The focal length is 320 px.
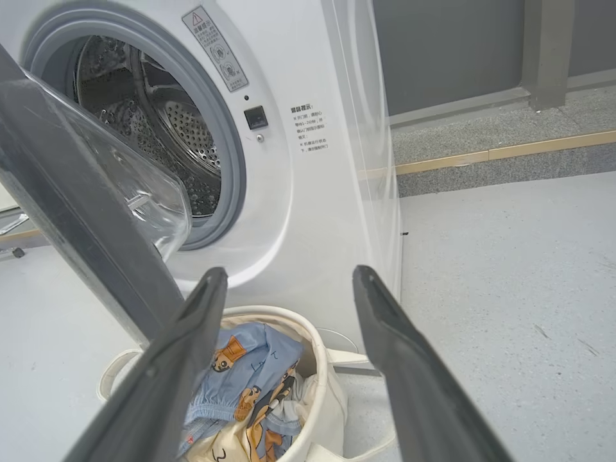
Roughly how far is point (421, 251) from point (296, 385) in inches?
19.85

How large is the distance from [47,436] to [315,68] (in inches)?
36.77

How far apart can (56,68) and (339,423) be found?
0.62 meters

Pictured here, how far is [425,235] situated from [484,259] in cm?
16.4

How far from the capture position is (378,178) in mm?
468

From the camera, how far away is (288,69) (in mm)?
295

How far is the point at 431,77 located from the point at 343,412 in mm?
1084

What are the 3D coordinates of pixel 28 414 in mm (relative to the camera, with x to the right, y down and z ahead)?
(-703, 462, 727)

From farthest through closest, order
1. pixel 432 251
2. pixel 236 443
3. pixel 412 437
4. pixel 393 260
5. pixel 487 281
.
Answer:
1. pixel 432 251
2. pixel 487 281
3. pixel 393 260
4. pixel 236 443
5. pixel 412 437

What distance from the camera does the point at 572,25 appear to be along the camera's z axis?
937 mm

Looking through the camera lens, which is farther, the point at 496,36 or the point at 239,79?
the point at 496,36

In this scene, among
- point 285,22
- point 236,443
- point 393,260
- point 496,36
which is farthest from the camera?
point 496,36

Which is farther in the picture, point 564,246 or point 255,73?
point 564,246

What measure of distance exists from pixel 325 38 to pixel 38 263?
1.96 metres

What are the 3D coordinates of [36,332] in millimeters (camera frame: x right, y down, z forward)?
(-948, 356, 1025)

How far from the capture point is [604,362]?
1.638 feet

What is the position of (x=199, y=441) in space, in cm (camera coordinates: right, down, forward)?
(-14.5, 28.2, 41.0)

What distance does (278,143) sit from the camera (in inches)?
14.19

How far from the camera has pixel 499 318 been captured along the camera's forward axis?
2.018 ft

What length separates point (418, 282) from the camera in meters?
0.74

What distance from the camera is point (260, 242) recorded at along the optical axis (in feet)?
1.52

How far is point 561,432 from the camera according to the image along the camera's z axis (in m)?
0.44
